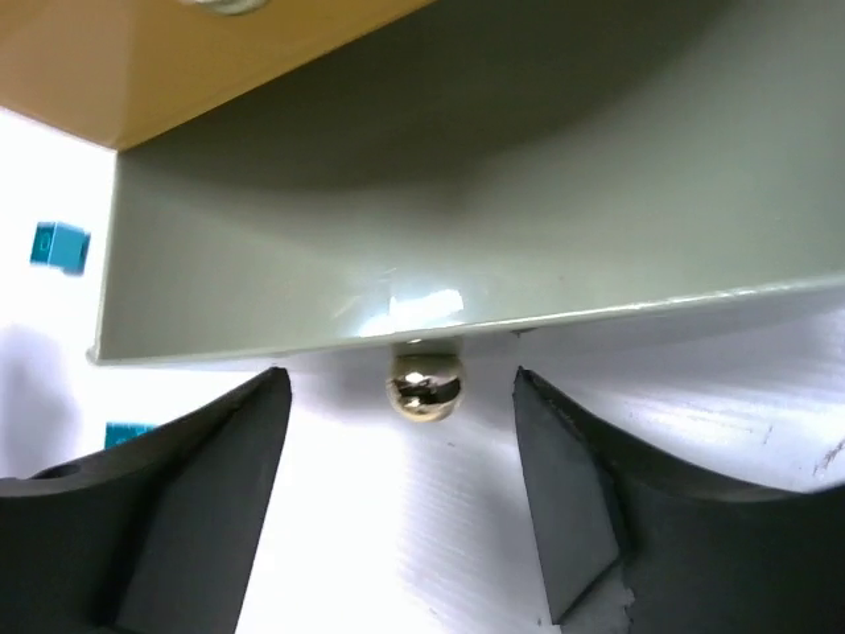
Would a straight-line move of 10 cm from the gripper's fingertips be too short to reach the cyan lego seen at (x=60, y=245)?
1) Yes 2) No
1

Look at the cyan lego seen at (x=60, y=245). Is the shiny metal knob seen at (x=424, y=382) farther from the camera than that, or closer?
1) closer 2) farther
1

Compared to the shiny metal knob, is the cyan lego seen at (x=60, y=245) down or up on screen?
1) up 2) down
1

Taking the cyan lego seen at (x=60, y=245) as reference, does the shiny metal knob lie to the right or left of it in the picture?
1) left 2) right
2

